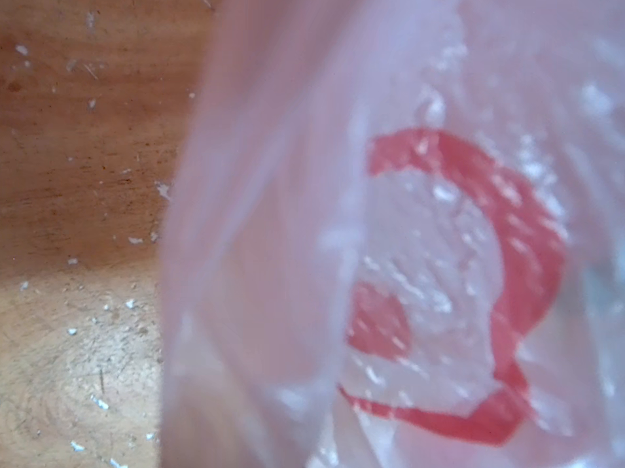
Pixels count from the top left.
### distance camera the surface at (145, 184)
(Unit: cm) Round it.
14 cm

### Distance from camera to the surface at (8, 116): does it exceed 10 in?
no

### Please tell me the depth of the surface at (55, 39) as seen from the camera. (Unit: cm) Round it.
12 cm

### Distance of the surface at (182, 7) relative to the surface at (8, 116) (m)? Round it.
0.06 m

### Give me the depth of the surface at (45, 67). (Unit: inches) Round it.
5 in

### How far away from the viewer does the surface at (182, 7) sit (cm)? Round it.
13 cm

